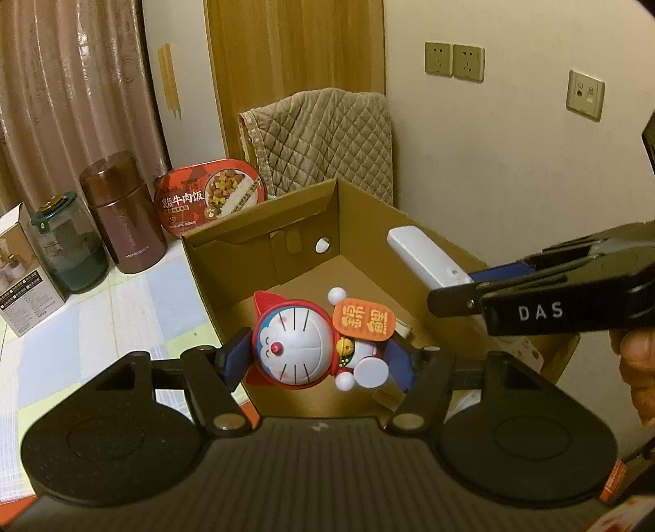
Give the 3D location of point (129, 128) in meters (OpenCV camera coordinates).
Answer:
(-0.845, -0.588, 1.074)

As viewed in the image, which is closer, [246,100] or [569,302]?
[569,302]

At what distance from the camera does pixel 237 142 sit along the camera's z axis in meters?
0.602

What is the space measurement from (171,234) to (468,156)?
71.7 centimetres

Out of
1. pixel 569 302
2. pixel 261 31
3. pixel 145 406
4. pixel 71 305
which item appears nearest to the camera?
pixel 145 406

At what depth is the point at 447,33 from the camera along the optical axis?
55.1cm

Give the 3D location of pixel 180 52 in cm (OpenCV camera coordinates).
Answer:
(-36.2, -54.1, 59.7)

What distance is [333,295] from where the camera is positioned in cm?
15.1

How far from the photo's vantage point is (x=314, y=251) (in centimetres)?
43.4

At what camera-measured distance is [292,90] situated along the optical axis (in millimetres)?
617

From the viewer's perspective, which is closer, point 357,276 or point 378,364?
point 378,364

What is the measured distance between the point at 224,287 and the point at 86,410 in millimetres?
331

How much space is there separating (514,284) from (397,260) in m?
0.237

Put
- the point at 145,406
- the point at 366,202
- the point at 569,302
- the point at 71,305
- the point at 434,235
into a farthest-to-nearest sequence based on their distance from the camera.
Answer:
1. the point at 71,305
2. the point at 366,202
3. the point at 434,235
4. the point at 569,302
5. the point at 145,406

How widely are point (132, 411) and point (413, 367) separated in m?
0.095

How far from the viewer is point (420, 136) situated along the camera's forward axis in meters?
0.785

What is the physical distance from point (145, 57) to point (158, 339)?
1200 millimetres

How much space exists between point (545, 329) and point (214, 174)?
51.8 centimetres

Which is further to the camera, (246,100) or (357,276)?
(246,100)

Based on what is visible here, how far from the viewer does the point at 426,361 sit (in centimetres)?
10.3

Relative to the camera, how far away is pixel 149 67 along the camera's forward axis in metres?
0.936

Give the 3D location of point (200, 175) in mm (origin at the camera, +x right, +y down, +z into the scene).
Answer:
(-210, -149, 494)

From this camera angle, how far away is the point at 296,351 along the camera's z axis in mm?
129
